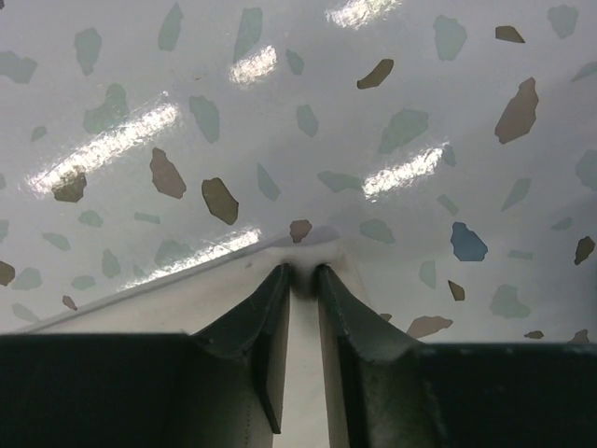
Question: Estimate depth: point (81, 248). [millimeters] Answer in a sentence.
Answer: From the viewpoint of this photo, point (81, 248) is 158 millimeters away.

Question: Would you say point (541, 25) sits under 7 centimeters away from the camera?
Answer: No.

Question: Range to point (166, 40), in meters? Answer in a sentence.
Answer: In camera coordinates, point (166, 40) has a depth of 0.125 meters.

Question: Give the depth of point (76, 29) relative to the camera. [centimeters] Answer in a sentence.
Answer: Point (76, 29) has a depth from the camera of 12.4 centimeters.

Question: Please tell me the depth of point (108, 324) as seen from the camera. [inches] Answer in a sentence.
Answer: Point (108, 324) is at a depth of 6.8 inches.

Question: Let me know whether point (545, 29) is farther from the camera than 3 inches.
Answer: Yes.

